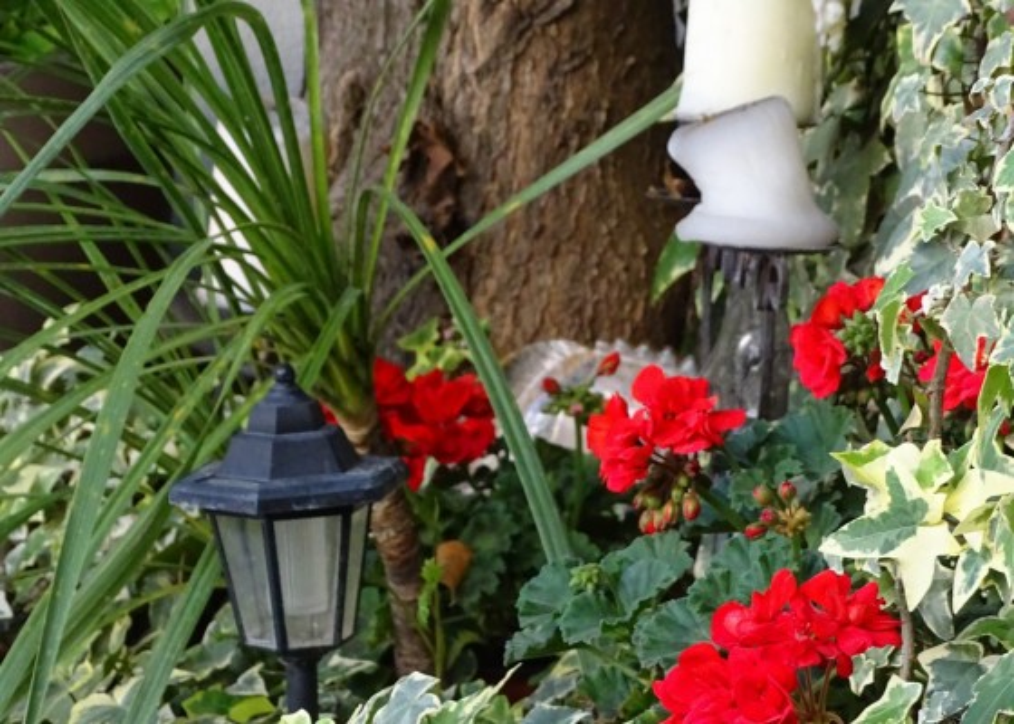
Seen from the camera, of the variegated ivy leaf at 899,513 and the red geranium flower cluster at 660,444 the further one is the red geranium flower cluster.
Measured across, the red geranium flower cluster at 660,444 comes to 0.082 m.
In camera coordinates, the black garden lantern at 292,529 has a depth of 1.190 m.
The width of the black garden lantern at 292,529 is 0.101 m.
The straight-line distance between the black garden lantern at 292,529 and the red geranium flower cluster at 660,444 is 0.196 m.
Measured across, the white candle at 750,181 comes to 0.086 m.
